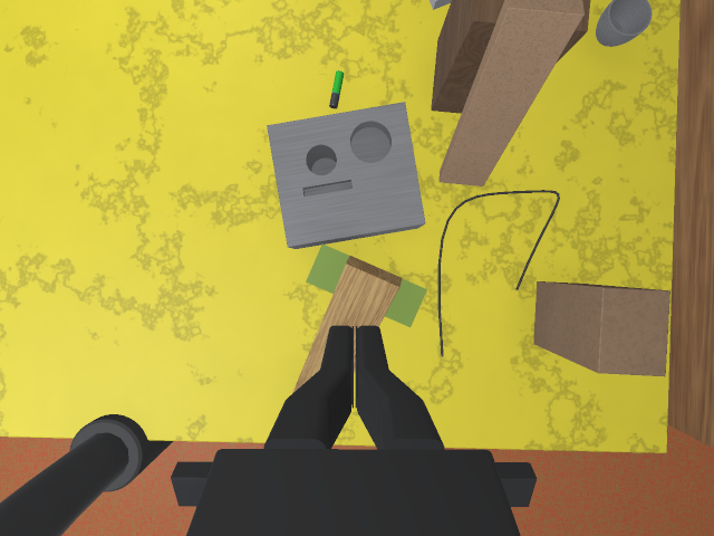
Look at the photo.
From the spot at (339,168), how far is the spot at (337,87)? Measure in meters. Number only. 0.122
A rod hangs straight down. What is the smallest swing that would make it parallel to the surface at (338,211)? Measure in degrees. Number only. 90
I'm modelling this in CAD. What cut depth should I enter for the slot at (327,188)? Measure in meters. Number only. 0.010
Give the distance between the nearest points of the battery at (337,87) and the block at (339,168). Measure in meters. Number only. 0.027
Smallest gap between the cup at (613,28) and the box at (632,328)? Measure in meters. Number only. 0.290
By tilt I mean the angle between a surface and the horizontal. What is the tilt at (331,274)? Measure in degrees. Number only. 0
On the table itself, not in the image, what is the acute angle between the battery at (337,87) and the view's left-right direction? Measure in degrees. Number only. 79
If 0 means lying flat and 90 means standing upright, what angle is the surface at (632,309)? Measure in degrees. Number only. 0
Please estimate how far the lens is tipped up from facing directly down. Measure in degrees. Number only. 0
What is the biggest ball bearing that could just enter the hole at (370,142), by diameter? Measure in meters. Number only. 0.046
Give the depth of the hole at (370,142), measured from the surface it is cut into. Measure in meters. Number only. 0.020
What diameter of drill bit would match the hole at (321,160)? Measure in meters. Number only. 0.034
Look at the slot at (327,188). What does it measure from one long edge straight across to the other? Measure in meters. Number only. 0.010
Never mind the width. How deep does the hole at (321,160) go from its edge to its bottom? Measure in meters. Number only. 0.056
